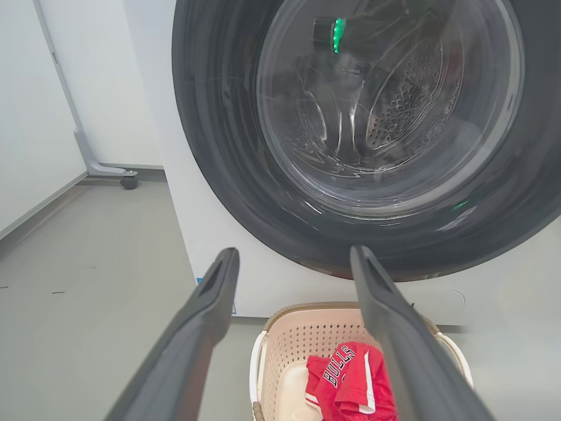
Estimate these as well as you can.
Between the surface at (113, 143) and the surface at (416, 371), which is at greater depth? Out of the surface at (113, 143) and the surface at (416, 371), the one further from the camera is the surface at (113, 143).
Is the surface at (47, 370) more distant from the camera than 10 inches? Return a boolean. True
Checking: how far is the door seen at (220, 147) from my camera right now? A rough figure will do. The camera depth at the door seen at (220, 147) is 14 inches.
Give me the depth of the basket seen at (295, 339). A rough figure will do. Looking through the camera, the basket seen at (295, 339) is about 19 inches away.
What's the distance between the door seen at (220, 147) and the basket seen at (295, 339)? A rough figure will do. The 3D distance between the door seen at (220, 147) and the basket seen at (295, 339) comes to 13 inches.
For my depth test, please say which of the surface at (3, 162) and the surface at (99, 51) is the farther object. Comparing the surface at (99, 51) and the surface at (3, 162), the more distant object is the surface at (99, 51).
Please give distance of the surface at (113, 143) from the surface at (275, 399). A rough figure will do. The direct distance between the surface at (113, 143) and the surface at (275, 399) works out to 36 inches.
